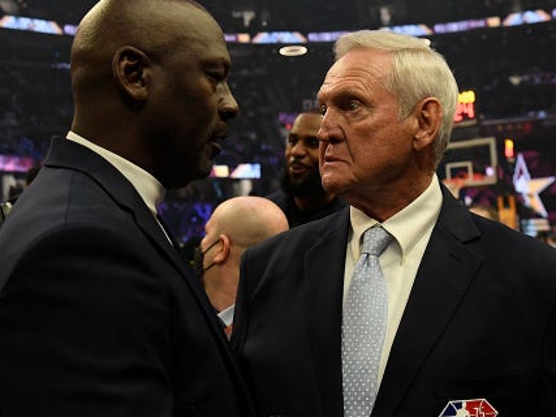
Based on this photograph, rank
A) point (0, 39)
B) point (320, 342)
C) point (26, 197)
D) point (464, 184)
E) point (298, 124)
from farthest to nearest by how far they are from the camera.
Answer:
point (0, 39)
point (464, 184)
point (298, 124)
point (320, 342)
point (26, 197)

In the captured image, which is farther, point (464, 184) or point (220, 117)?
point (464, 184)

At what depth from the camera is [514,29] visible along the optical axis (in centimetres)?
1321

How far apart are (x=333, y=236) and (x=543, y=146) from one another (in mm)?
11255

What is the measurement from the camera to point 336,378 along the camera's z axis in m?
1.53

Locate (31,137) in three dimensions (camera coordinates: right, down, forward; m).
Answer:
(-3.49, -1.01, 11.87)

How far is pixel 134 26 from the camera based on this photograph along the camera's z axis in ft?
4.20

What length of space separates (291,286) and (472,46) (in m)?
12.4

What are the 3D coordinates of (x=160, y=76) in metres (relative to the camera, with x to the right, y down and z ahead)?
(-0.18, -0.20, 1.29)

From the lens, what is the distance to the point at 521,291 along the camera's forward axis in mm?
1535

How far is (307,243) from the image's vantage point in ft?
5.77

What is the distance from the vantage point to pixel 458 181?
27.0ft

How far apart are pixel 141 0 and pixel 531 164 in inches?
461

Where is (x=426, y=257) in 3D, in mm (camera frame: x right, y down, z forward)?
(287, 94, 1607)

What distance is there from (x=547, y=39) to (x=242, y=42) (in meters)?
4.83

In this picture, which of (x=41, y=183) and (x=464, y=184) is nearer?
(x=41, y=183)

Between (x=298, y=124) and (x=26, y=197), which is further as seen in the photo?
(x=298, y=124)

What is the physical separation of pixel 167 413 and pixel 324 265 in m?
0.66

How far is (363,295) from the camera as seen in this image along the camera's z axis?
1.60 meters

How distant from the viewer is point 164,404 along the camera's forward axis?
1.09m

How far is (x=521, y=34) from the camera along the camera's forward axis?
1321cm

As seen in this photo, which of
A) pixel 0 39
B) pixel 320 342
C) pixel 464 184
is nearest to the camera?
pixel 320 342

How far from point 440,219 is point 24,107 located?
36.7ft
